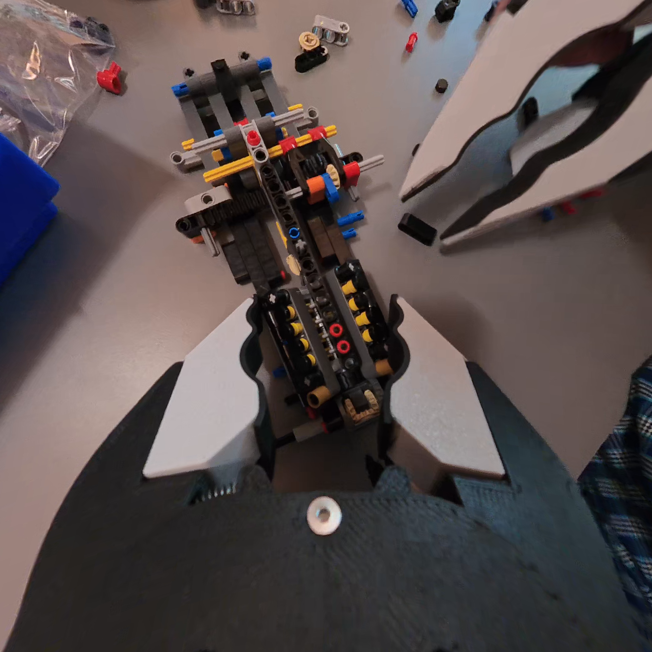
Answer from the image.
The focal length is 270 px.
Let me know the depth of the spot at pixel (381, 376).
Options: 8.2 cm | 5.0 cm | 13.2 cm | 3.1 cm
13.2 cm
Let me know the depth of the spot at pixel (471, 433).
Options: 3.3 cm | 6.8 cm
6.8 cm
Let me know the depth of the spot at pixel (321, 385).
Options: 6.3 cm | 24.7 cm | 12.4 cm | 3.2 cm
12.4 cm
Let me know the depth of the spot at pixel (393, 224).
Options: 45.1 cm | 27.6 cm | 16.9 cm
16.9 cm
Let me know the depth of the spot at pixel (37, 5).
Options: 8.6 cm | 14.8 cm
14.8 cm
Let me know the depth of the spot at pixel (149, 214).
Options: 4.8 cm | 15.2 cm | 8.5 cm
15.2 cm
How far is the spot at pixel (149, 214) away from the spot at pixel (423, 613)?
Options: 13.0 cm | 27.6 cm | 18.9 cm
18.9 cm
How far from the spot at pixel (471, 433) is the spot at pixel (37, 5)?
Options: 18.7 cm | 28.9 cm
28.9 cm
